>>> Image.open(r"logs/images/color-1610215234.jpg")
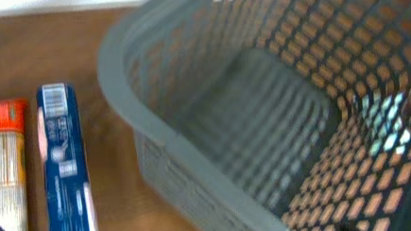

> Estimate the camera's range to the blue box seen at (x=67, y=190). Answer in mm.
approx. 370 mm
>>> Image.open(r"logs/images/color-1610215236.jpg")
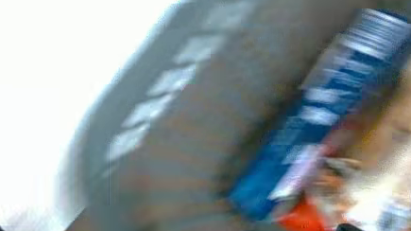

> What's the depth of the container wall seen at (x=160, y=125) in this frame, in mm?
approx. 321 mm
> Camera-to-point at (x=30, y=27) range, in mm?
approx. 323 mm
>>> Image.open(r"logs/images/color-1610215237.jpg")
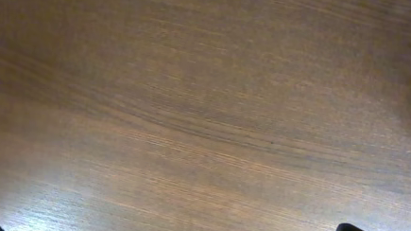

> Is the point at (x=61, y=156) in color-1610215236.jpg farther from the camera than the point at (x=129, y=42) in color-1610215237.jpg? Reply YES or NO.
YES
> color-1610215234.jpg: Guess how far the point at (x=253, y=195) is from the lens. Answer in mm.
approx. 484 mm
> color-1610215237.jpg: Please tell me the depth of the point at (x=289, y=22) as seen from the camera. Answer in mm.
approx. 353 mm
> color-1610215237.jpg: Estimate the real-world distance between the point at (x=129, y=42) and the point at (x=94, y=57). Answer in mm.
approx. 45 mm
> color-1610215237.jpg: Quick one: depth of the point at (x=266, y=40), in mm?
approx. 355 mm
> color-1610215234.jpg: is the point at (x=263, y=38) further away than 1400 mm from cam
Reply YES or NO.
NO
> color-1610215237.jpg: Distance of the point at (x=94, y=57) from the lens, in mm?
approx. 361 mm
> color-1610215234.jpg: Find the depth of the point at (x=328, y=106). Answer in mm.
approx. 611 mm
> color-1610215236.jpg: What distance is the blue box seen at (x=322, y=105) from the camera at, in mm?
approx. 351 mm
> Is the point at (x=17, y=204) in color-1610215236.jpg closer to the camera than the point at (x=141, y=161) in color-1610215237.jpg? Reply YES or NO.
NO
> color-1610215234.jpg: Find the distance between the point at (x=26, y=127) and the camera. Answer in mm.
approx. 465 mm
